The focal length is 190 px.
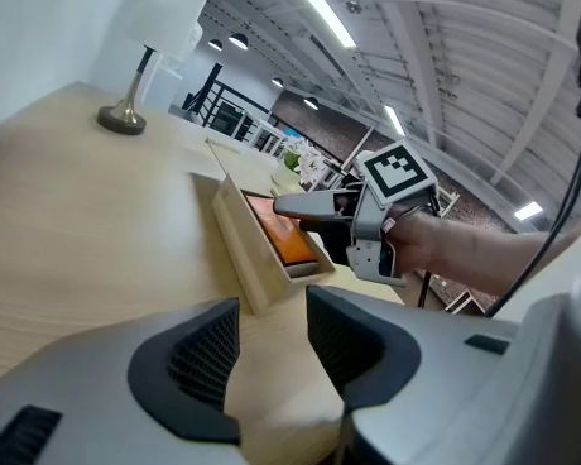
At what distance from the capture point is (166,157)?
374mm

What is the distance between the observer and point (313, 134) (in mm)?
5280

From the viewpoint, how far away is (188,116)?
3326 mm

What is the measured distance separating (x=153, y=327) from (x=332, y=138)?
19.529 feet

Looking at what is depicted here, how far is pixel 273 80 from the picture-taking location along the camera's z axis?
4.55 metres

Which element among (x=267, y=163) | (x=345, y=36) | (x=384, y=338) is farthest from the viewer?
(x=345, y=36)

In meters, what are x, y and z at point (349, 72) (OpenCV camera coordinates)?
(1.358, -3.343, 3.157)

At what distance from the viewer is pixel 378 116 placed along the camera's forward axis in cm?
453.1

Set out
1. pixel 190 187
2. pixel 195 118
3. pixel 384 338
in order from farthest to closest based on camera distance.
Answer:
pixel 195 118 → pixel 190 187 → pixel 384 338

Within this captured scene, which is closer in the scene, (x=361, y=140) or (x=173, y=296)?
(x=173, y=296)

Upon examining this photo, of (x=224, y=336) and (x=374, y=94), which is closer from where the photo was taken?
(x=224, y=336)

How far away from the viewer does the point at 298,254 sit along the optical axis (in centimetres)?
27.7

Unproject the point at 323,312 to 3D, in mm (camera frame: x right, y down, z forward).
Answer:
(18, 44, 103)

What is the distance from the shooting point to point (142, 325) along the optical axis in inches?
2.62

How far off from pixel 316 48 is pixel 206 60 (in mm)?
3090

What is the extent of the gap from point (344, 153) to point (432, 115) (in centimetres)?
261.6

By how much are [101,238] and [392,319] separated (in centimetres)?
28.5

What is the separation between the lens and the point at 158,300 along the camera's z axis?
0.593 ft

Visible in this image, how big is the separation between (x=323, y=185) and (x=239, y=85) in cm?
395.9

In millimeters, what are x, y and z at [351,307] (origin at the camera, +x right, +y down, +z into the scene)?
(29, 36, 90)

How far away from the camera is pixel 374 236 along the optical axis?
0.655 ft

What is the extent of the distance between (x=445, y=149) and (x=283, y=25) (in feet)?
16.11

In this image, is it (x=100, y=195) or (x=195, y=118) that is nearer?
(x=100, y=195)
